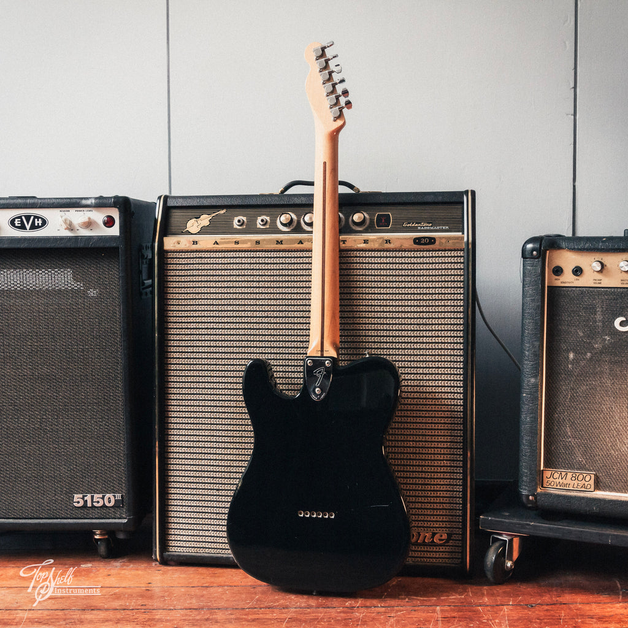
The estimate for the length of the guitar headstock @ (325, 86) is 16 cm.
The guitar headstock @ (325, 86) measures 7 cm across.
End to end, the black electric guitar @ (324, 426) spans about 96 cm.
The estimated depth of the guitar headstock @ (325, 86) from the camera is 158 cm.
The distance from the camera to the black electric guitar @ (324, 426) is 152 cm.
